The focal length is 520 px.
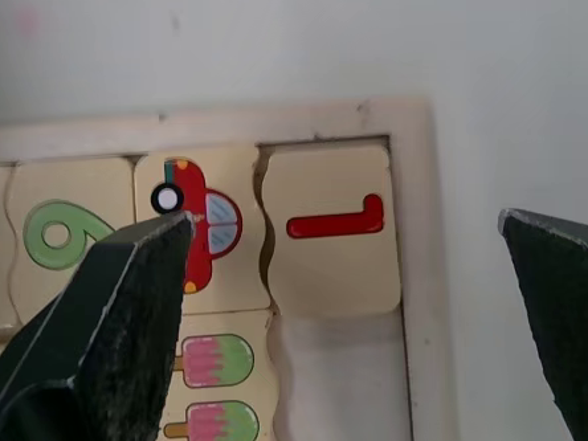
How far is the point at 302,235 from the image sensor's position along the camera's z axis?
10.9 centimetres

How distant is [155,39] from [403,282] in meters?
0.076

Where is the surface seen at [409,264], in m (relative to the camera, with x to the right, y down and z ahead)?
(0.024, 0.009, 0.110)

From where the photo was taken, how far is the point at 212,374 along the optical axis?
0.111 m

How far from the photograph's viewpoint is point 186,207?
110 millimetres

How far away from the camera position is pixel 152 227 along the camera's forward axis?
0.317ft

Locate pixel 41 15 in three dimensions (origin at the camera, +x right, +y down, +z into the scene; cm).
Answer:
(-5.8, -4.7, 11.5)

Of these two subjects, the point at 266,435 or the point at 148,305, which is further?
the point at 266,435

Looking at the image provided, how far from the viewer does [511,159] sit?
0.110 meters

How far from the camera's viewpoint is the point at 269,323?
0.111 metres

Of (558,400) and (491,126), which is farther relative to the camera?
(491,126)

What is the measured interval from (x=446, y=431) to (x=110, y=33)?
11.4cm

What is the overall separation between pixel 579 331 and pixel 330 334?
49 mm

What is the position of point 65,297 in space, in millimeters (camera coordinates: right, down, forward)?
(-29, 10, 66)

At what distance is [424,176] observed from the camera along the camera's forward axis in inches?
4.33

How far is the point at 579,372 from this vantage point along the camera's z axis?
7.7 centimetres

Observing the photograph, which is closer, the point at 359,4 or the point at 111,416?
the point at 111,416

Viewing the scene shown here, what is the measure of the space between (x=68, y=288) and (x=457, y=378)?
0.081 metres

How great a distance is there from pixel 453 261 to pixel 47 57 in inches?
3.97

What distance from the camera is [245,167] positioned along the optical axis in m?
0.110

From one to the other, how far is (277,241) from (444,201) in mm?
37
